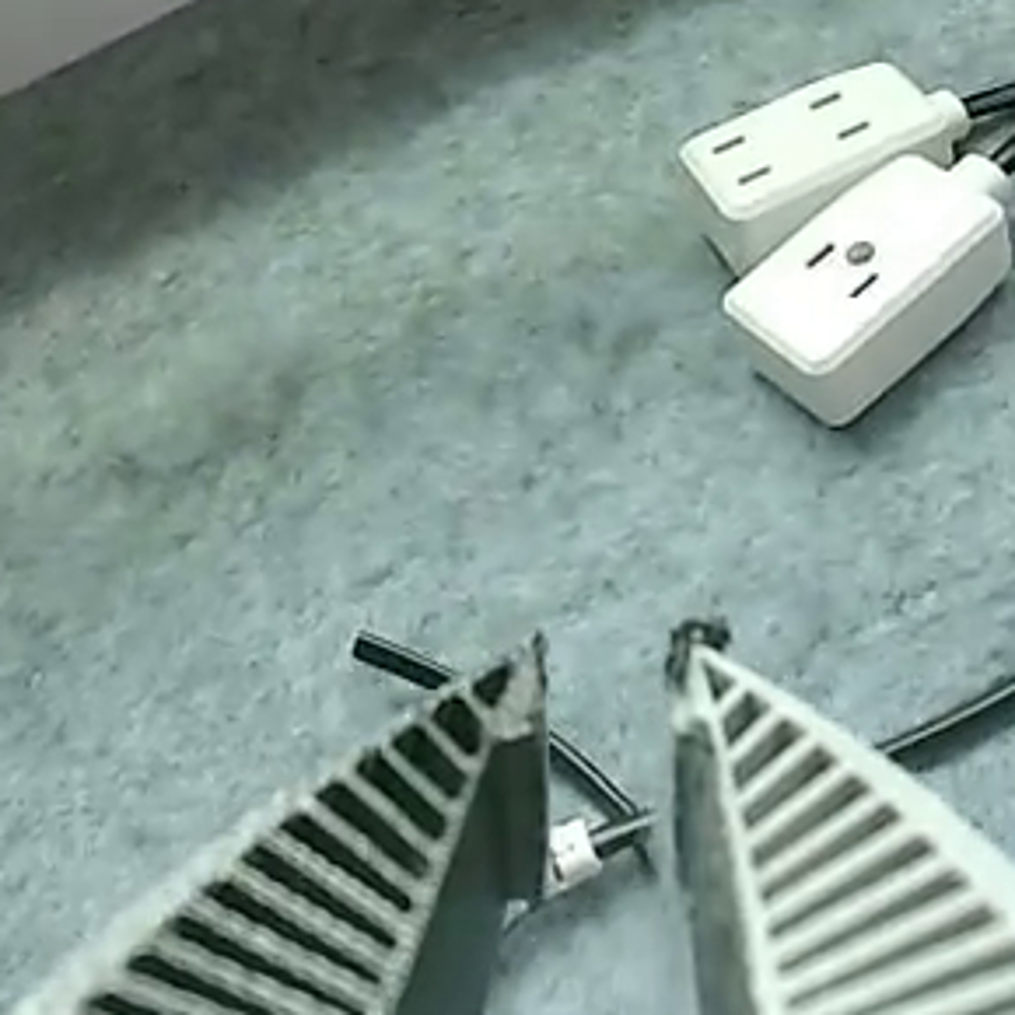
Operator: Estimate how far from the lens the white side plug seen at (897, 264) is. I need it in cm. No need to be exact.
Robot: 28 cm
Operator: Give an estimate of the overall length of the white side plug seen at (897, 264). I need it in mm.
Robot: 57 mm
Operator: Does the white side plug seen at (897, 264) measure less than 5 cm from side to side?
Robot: yes
